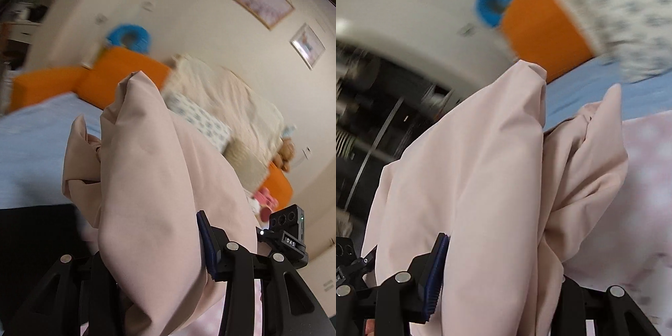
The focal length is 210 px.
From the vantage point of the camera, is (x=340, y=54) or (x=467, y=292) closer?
(x=467, y=292)

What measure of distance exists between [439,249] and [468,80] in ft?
4.004

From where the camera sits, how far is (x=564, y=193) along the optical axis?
106mm

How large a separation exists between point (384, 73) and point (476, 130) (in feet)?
9.538

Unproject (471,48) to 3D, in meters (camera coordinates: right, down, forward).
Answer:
(-0.189, -0.778, 1.159)

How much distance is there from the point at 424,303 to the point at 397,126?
281.3 centimetres

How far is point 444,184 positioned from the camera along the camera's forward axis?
0.398 ft

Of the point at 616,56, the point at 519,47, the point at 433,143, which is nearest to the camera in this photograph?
the point at 433,143

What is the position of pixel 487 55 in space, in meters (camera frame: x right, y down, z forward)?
(-0.093, -0.741, 1.206)

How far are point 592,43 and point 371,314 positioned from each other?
74.8 cm

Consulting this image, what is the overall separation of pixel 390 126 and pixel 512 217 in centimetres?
280.6

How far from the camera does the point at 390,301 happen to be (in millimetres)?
57

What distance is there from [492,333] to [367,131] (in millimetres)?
2817

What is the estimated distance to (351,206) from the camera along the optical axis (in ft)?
6.938

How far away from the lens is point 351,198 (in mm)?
2122

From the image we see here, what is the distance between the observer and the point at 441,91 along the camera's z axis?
71.00 inches

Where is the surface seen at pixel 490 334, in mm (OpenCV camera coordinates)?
(-4, 72, 68)

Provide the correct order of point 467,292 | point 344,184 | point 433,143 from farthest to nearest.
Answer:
point 344,184
point 433,143
point 467,292

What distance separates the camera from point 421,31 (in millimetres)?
1010

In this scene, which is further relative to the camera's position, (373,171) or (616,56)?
(373,171)

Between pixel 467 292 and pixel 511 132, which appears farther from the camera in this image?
pixel 511 132

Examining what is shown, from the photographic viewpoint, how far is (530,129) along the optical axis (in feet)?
0.337

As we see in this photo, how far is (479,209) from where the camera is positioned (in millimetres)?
93
